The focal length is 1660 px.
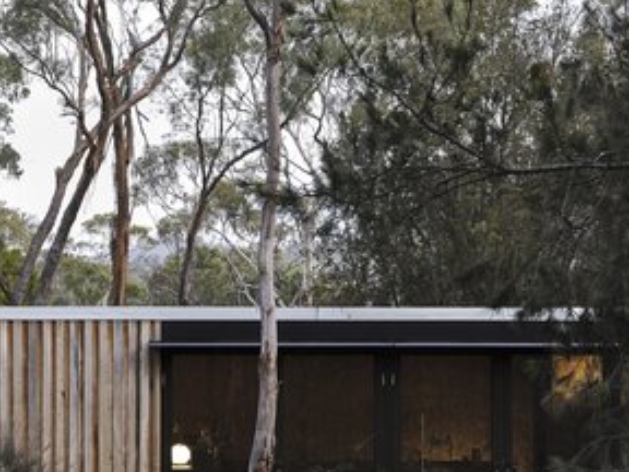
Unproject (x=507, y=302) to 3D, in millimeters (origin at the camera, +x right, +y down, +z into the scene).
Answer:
(760, 261, 6486)

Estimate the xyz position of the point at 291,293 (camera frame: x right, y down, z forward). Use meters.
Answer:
(-0.42, 1.05, 30.18)

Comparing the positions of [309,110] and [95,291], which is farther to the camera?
[95,291]

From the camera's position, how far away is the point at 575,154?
574 centimetres

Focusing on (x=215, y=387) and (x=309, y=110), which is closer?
(x=215, y=387)

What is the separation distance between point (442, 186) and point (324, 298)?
20.5 m

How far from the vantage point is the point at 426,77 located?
5936 millimetres

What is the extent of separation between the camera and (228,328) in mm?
13085

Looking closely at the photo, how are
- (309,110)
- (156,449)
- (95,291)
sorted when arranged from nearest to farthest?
1. (156,449)
2. (309,110)
3. (95,291)

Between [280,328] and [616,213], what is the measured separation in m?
7.39

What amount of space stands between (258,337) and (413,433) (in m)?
1.47

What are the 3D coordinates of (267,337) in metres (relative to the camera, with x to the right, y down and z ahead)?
(-0.31, 0.67, 10.88)

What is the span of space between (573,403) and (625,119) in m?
1.44

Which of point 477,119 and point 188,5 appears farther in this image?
point 188,5

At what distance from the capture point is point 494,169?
18.4 feet

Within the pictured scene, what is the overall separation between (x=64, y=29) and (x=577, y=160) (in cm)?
1960

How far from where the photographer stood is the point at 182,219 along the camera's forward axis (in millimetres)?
31827

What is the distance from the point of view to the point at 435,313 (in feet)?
42.4

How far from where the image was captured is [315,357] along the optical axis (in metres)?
13.3

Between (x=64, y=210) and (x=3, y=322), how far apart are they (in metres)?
12.1

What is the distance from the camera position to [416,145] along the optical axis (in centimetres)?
584

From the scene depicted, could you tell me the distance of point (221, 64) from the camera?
83.1 feet

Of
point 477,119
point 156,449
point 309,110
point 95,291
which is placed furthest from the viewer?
point 95,291
